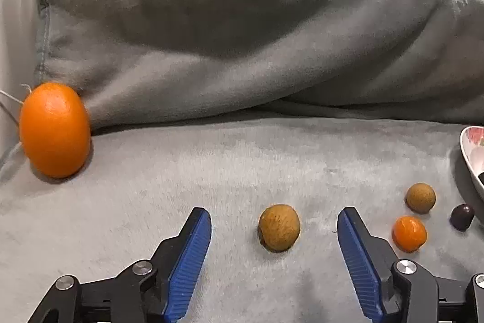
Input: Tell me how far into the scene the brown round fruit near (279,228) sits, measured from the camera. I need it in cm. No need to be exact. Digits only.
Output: 17
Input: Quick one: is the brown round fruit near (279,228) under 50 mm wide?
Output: Yep
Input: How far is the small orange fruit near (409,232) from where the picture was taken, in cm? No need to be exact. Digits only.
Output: 18
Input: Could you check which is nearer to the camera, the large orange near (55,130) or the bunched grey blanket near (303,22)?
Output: large orange
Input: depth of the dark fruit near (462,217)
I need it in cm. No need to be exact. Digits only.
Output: 20
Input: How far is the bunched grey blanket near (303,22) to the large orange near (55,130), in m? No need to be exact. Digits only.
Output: 0.23
